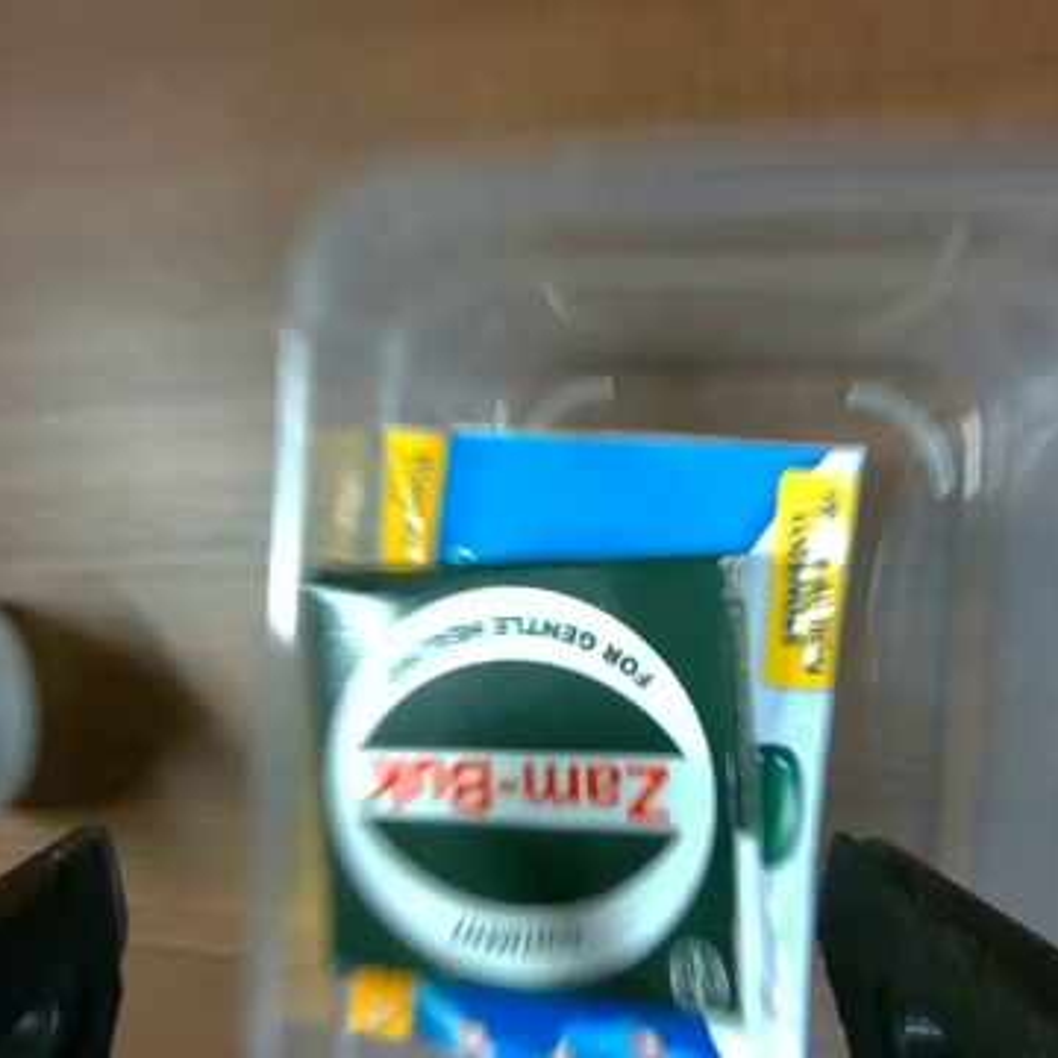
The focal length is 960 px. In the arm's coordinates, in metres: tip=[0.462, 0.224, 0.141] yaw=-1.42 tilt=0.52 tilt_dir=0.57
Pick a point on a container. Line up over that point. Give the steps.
Container: pixel (971, 307)
Going straight down, the gripper lands at: (565, 782)
Error right in the image ≈ 0.078 m
Error up in the image ≈ 0.091 m
Image right, in the arm's axes = (cos(yaw), sin(yaw)) = (cos(-1.42), sin(-1.42)) = (0.150, -0.989)
Image up, in the arm's axes = (-sin(yaw), cos(yaw)) = (0.989, 0.150)
Move = error right × image right + error up × image up = 0.078 × (0.150, -0.989) + 0.091 × (0.989, 0.150) = (0.102, -0.063) m
New position = tip + move = (0.462, 0.224) + (0.102, -0.063) = (0.564, 0.161) m
Distance to move = √(0.102² + (-0.063)²) = 0.120 m
Lined up already (within 0.02 m)? 0.120 ≥ 0.02, so no
